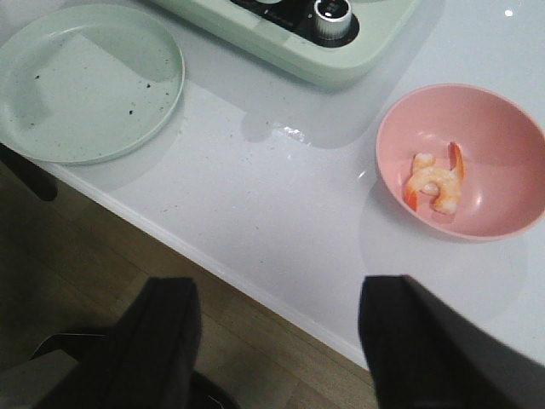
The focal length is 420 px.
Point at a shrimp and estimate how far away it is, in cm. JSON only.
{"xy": [447, 181], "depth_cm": 35.2}
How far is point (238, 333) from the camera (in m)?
1.08
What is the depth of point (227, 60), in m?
0.43
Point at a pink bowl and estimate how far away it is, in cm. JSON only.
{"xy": [502, 144], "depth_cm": 35.4}
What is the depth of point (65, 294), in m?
1.14
